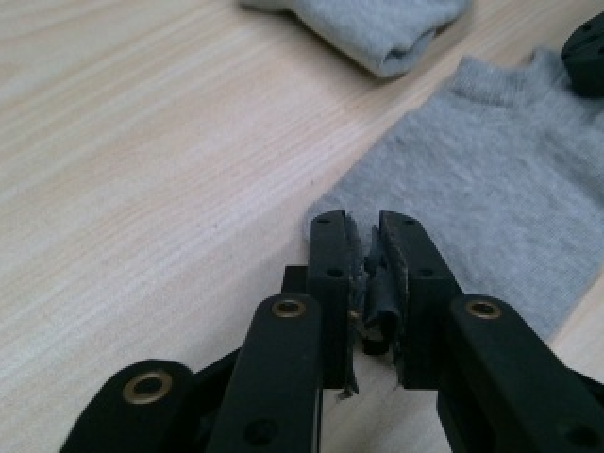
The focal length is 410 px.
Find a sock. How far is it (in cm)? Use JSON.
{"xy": [523, 165], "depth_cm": 14.3}
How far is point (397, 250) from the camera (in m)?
0.086
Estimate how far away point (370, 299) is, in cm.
8.3
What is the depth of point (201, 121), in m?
0.143
